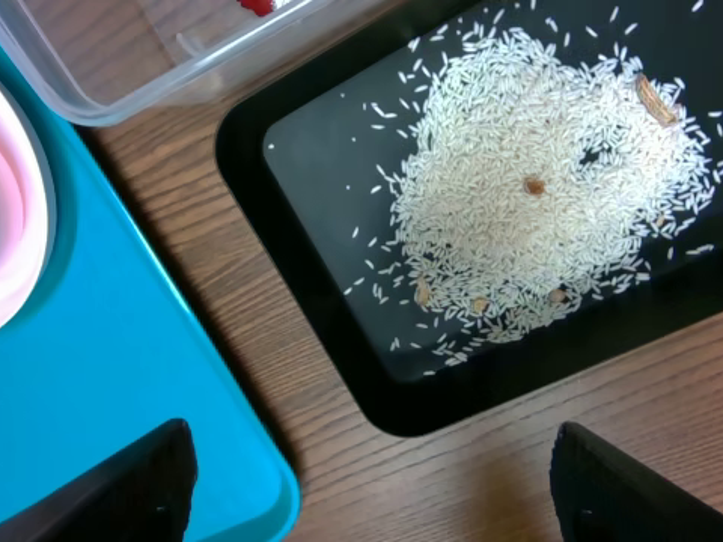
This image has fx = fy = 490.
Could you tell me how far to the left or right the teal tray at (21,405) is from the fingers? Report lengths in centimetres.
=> left: 23
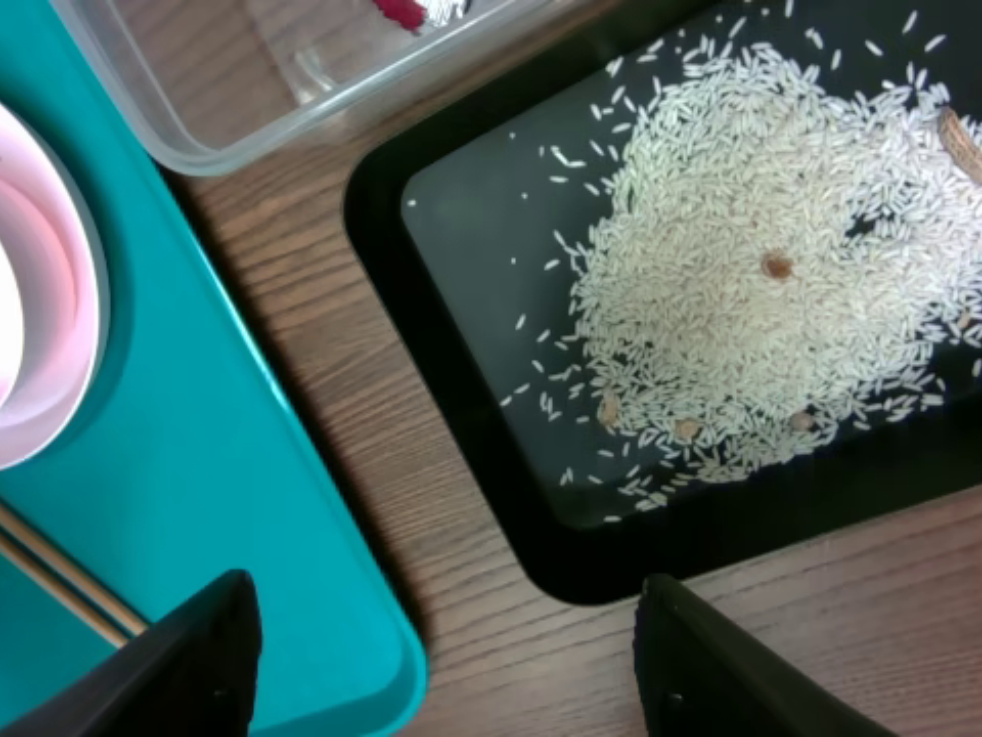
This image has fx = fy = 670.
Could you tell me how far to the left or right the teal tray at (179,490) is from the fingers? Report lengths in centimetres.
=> left: 13
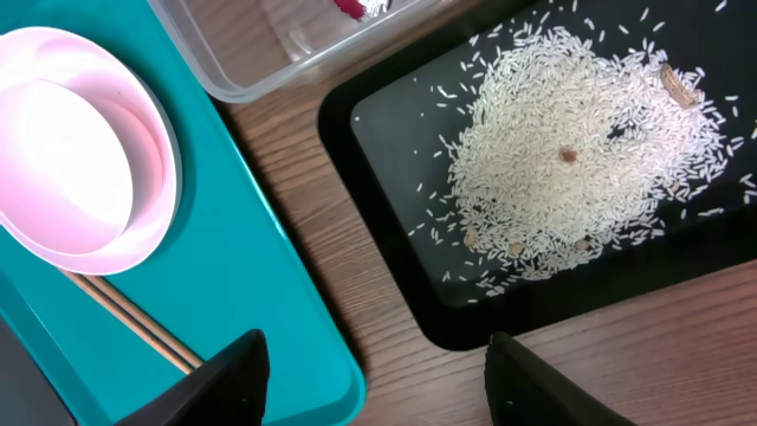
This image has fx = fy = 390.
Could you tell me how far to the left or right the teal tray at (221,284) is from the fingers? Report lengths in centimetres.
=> left: 13
